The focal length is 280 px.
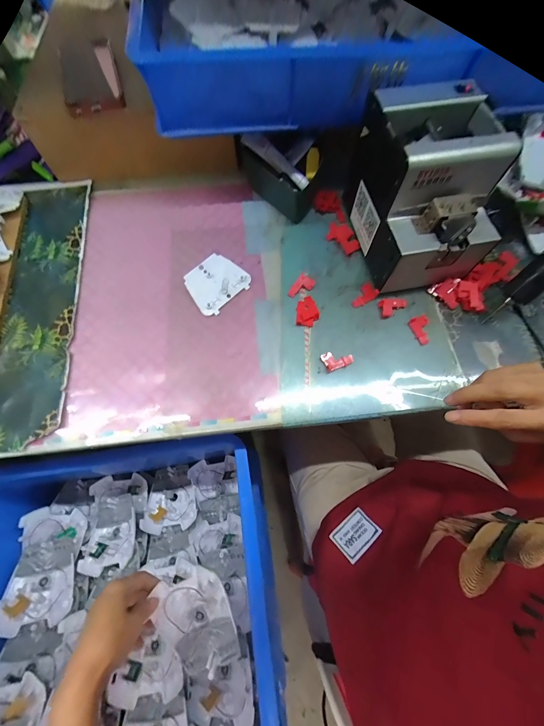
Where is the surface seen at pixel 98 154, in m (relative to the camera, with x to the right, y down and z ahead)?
(-0.264, -0.317, 0.431)

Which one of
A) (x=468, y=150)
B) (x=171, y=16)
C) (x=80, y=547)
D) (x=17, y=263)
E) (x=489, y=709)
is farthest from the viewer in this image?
(x=80, y=547)

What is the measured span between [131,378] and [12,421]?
139 millimetres

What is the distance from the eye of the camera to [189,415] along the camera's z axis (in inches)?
13.19

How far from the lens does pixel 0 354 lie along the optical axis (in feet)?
1.187

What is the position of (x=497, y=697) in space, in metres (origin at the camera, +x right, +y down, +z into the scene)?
(0.118, 0.175, 0.148)

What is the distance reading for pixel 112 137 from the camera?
0.412 meters

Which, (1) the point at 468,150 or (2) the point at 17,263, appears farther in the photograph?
(2) the point at 17,263

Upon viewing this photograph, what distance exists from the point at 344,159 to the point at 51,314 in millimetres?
451

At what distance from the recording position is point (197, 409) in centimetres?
33.8

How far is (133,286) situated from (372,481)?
1.539ft

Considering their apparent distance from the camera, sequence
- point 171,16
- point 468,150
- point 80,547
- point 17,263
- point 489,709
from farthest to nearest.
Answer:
1. point 80,547
2. point 17,263
3. point 171,16
4. point 468,150
5. point 489,709

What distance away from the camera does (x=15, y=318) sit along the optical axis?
0.379 meters

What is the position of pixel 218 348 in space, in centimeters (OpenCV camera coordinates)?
(-7.1, -1.8, 37.3)

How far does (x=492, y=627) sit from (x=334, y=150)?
1.670 feet

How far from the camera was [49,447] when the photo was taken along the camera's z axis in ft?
1.074

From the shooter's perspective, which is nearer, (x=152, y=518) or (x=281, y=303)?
(x=281, y=303)

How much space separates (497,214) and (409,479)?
40.3 centimetres

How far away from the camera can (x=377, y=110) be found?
12.17 inches

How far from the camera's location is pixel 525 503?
29.5 centimetres

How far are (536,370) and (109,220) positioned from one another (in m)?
0.560

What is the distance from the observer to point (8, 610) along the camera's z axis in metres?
0.409

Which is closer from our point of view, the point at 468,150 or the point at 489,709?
the point at 489,709
